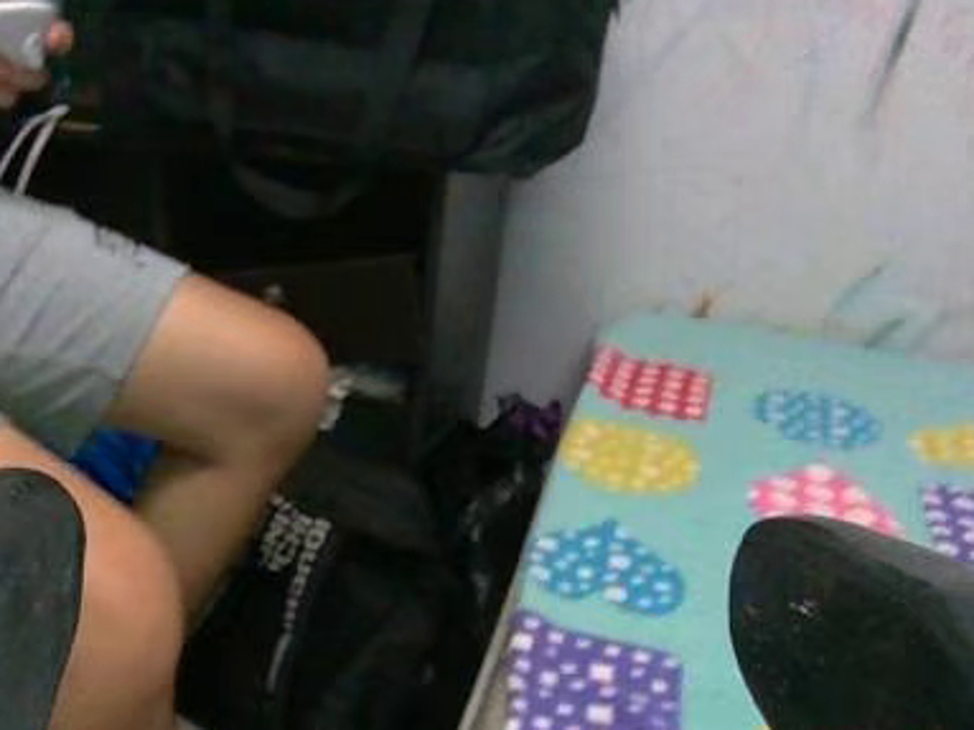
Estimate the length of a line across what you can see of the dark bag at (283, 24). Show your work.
Actual size ≈ 46.7 cm
Opposite edges: (108, 24), (606, 24)
Size in the image = 606 − 108 = 498 px
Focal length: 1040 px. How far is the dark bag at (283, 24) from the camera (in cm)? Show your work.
Depth = focal length × actual size / size in the image = 1040 × 46.7 / 498 = 97.5 cm
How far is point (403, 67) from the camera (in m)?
0.917
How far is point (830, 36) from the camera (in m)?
1.157
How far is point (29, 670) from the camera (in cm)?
8.8
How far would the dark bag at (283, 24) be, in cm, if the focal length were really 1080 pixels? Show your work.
Depth = focal length × actual size / size in the image = 1080 × 46.7 / 498 = 101.3 cm
